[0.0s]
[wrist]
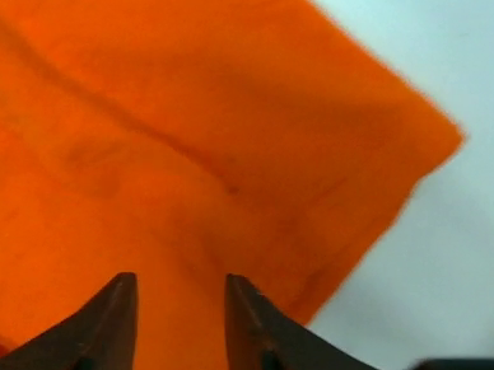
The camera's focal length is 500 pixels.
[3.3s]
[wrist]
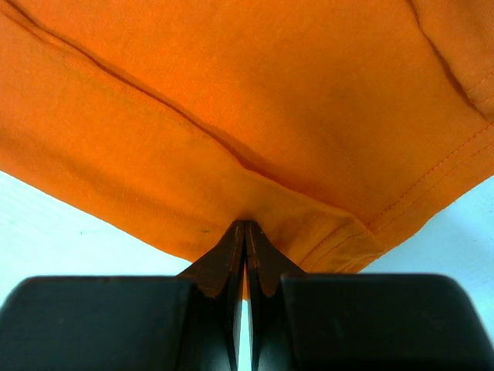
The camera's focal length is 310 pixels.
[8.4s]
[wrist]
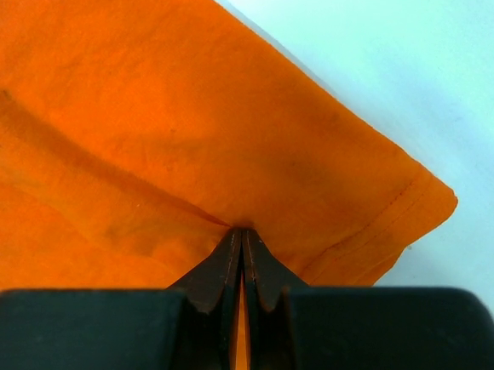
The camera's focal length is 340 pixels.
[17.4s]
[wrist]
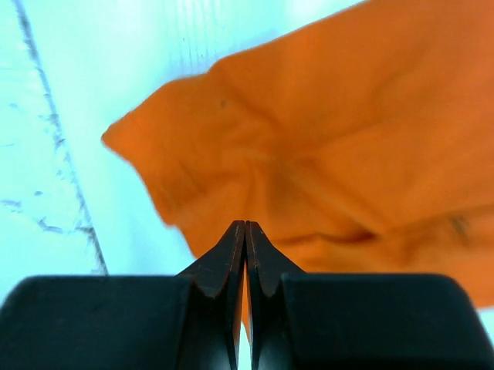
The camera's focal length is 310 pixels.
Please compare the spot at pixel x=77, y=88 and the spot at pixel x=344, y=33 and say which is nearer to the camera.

spot at pixel x=344, y=33

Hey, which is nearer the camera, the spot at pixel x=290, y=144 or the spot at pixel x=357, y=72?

spot at pixel x=357, y=72

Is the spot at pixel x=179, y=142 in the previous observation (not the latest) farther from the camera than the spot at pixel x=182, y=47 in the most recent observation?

nope

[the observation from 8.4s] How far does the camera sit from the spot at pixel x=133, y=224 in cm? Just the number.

13.5

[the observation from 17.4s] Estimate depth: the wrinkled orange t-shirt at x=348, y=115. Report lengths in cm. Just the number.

17.0

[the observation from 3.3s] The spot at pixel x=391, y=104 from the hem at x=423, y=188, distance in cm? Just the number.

4.3

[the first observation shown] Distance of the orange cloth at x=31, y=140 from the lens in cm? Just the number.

17.2

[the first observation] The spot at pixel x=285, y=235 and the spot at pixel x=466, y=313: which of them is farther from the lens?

spot at pixel x=466, y=313

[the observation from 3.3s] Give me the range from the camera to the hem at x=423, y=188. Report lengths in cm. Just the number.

13.6

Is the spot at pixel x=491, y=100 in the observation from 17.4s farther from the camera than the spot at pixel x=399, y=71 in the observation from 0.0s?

nope

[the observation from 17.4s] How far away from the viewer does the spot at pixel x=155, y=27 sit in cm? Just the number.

15.7

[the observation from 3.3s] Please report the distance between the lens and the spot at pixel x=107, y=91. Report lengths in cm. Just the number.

12.1

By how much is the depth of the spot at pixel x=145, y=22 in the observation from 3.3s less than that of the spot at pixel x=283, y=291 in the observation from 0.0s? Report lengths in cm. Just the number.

9.8

